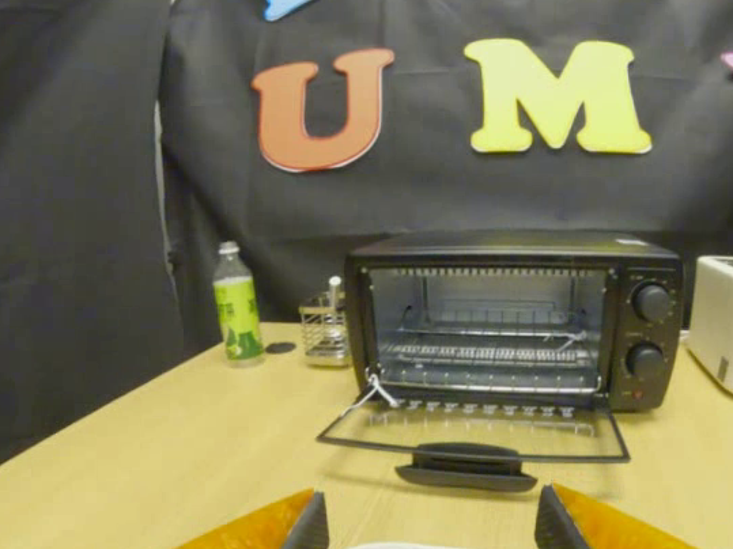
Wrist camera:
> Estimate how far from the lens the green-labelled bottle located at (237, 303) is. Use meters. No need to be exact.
Approximately 0.64 meters.
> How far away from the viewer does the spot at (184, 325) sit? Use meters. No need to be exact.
Approximately 1.02 meters.
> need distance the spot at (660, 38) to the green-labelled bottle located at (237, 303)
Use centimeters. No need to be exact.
It's about 103 centimeters.
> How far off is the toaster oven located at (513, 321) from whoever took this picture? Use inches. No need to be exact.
It's about 24 inches away.
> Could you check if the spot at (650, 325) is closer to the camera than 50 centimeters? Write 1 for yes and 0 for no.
1
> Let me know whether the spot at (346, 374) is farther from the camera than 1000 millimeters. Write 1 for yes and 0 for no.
0
